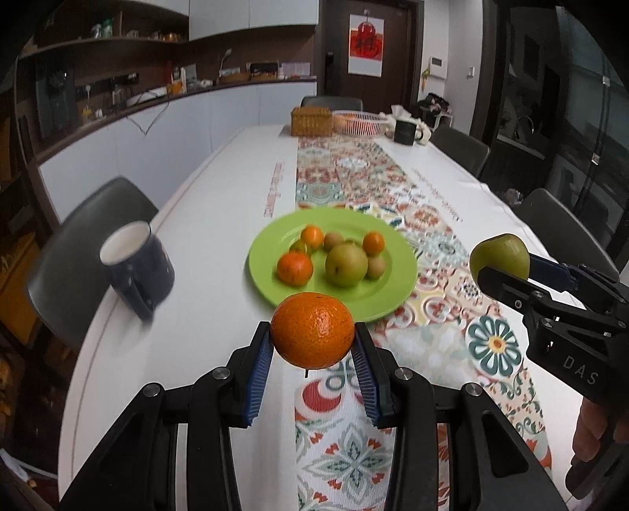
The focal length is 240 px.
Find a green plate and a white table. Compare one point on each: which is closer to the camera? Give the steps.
Green plate: at (275, 291), depth: about 26.9 cm
White table: at (205, 220), depth: about 40.8 cm
Compare the depths: 26.9 < 40.8
Closer: green plate
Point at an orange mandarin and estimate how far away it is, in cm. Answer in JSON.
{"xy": [313, 330], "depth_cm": 10.0}
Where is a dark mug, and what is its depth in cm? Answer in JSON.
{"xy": [136, 267], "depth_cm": 22.0}
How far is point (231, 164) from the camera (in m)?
0.620
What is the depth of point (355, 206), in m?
0.442
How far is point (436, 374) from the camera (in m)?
0.211
